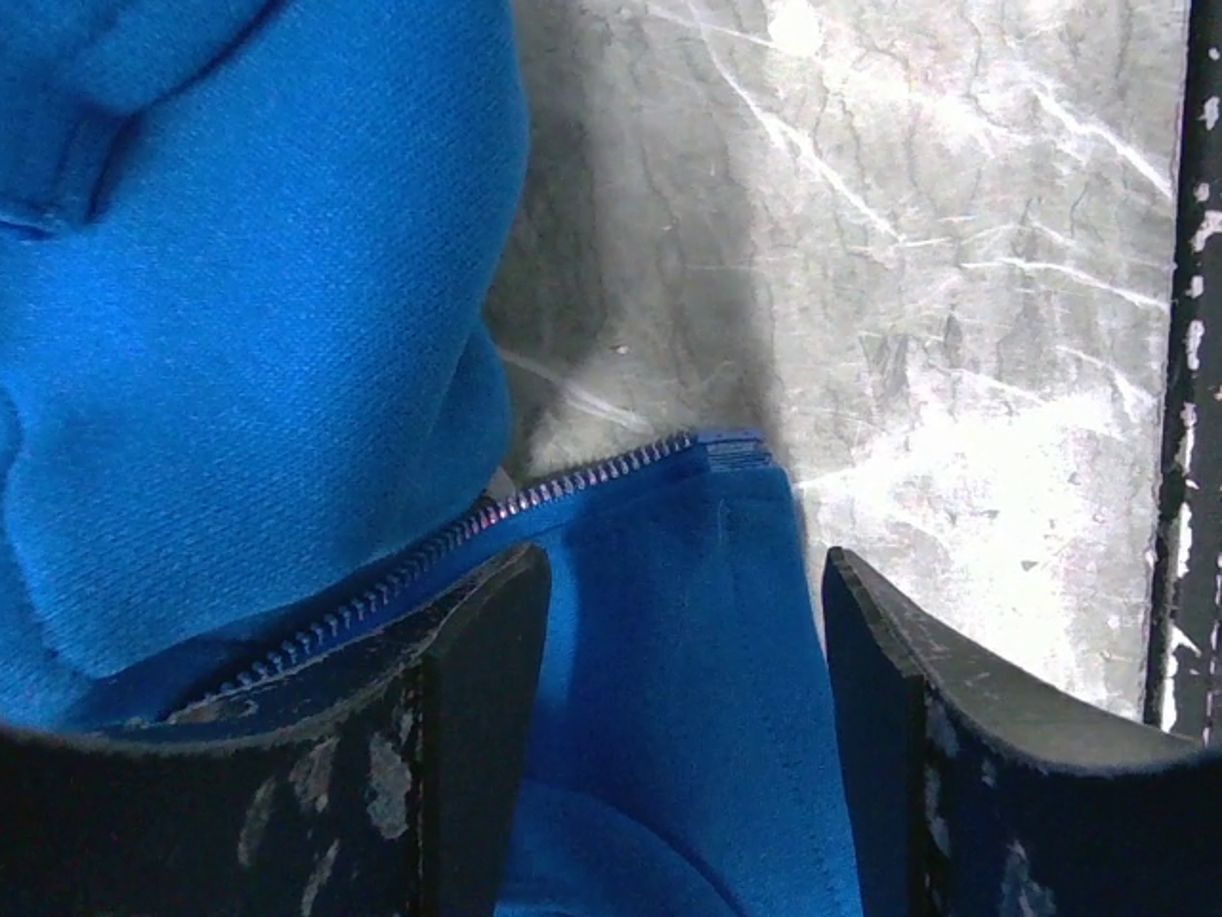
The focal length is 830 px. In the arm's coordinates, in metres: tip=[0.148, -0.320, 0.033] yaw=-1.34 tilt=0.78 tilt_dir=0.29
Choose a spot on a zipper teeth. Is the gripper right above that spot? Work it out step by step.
Zipper teeth: pixel (548, 495)
Going straight down, the gripper lands at: (691, 545)
Offset right in the image ≈ -0.029 m
Offset up in the image ≈ 0.009 m
Image right, in the arm's axes = (cos(yaw), sin(yaw)) = (cos(-1.34), sin(-1.34)) = (0.229, -0.973)
Image up, in the arm's axes = (-sin(yaw), cos(yaw)) = (0.973, 0.229)
Move = offset right · image right + offset up · image up = -0.029 · (0.229, -0.973) + 0.009 · (0.973, 0.229) = (0.002, 0.030) m
Target = tip + move = (0.148, -0.320) + (0.002, 0.030) = (0.150, -0.290) m
Distance to move = √(0.002² + 0.030²) = 0.030 m
Lined up (within 0.02 m)? 0.030 ≥ 0.02, so no
